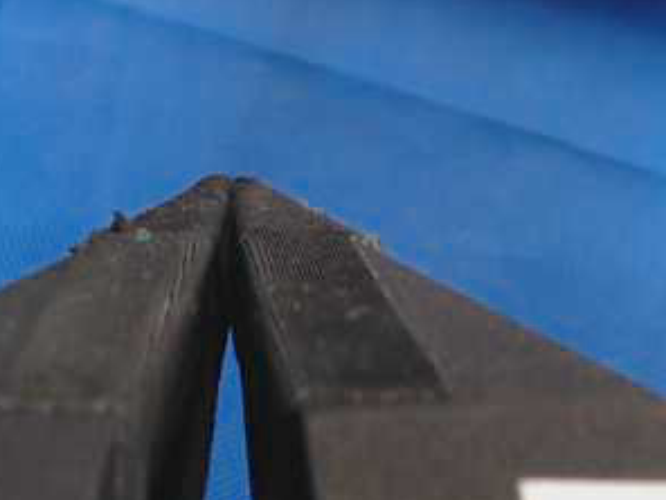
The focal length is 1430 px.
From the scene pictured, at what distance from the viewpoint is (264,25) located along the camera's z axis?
1.008 ft

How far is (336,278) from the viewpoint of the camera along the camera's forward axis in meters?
0.11

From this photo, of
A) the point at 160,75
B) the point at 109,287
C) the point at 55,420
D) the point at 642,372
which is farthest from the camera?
the point at 160,75

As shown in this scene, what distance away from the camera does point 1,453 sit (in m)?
0.07

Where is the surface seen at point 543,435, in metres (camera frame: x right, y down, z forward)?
(0.011, 0.009, 0.074)

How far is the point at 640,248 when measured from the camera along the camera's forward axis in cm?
28.5

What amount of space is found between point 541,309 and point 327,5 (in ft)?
0.28

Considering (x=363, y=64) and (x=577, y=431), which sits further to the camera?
(x=363, y=64)

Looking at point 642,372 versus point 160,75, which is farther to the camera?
point 160,75

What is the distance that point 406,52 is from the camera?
30.7 cm

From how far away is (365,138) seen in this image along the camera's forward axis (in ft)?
0.96

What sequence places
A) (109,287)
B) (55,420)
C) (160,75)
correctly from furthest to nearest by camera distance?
(160,75) → (109,287) → (55,420)

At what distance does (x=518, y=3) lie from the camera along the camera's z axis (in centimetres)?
32.0

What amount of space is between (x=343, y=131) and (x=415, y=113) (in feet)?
0.05

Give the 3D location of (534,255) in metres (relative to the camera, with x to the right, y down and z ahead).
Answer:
(0.039, 0.001, 0.281)

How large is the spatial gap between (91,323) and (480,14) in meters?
0.23

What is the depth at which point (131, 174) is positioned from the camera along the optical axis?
0.28 metres

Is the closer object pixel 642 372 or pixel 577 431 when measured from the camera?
pixel 577 431

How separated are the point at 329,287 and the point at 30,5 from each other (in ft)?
0.70

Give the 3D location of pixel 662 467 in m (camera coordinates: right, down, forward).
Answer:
(0.016, 0.011, 0.072)

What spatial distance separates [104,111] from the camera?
288 millimetres

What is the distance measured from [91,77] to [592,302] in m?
0.11
